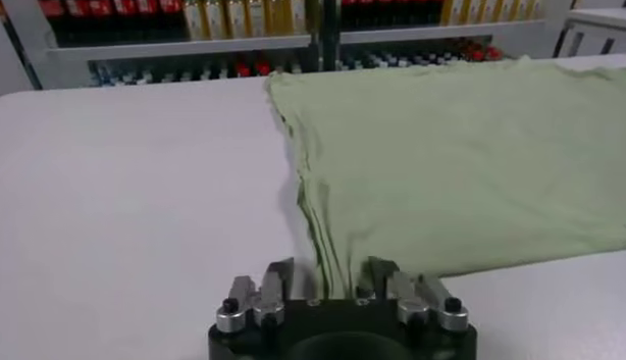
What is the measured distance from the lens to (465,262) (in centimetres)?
24.5

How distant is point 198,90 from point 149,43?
771 mm

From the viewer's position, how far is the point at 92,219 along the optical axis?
0.941 ft

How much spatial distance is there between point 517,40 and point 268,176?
1698 mm

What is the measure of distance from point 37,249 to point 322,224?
22.6cm

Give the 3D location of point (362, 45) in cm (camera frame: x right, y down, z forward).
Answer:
(21.9, -59.6, 150.7)

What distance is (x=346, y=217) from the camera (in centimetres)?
28.3

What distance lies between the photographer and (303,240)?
10.53 inches

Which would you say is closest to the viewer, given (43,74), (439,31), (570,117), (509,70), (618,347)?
(618,347)

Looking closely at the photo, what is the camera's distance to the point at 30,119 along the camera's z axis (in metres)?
0.45

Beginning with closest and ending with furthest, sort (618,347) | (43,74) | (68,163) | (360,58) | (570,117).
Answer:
(618,347) → (68,163) → (570,117) → (43,74) → (360,58)

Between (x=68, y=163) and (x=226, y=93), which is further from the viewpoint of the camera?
(x=226, y=93)

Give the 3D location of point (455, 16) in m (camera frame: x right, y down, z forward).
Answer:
(0.558, -0.638, 1.330)

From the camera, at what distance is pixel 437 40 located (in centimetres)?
156.1

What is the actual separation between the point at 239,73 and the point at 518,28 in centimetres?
113.6

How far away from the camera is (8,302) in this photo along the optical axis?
21.9 centimetres

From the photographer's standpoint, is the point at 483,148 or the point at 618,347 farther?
the point at 483,148

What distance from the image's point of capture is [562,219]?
284mm

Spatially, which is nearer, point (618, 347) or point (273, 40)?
point (618, 347)

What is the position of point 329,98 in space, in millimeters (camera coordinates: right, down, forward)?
(25, -121, 503)

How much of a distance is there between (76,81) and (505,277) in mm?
1509

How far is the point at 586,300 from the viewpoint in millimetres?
220

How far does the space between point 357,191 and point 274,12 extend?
1092 mm
